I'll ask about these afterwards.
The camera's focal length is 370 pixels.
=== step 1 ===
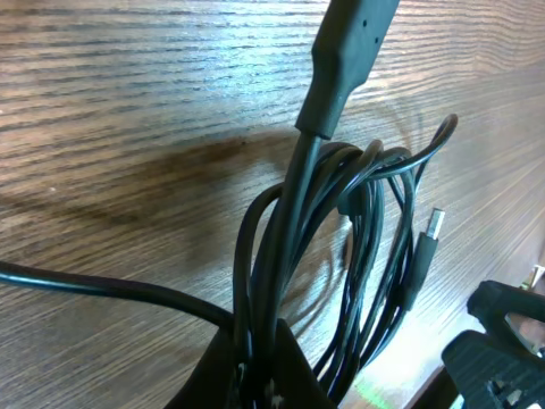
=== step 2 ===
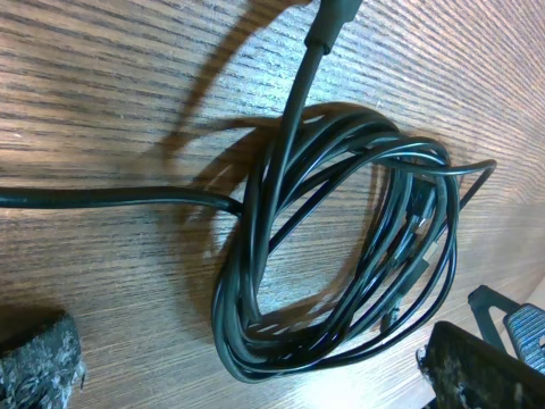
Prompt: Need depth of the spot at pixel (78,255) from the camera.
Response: 86 millimetres

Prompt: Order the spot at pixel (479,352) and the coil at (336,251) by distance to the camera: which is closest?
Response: The spot at pixel (479,352)

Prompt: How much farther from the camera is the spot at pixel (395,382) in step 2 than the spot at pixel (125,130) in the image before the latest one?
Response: 284 millimetres

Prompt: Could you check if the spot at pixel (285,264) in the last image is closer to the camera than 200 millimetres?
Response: Yep

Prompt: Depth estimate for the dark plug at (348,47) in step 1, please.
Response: 74 millimetres

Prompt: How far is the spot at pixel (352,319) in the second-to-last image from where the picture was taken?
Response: 169 millimetres

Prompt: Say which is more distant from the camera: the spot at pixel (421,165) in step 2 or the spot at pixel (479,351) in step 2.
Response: The spot at pixel (421,165) in step 2

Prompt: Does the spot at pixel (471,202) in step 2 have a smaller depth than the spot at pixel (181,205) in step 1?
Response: Nope

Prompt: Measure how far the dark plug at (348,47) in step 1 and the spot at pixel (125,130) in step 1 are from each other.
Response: 57 millimetres

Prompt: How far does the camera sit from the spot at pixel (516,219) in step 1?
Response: 456 millimetres

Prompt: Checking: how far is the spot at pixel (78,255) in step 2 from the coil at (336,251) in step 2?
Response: 107 millimetres

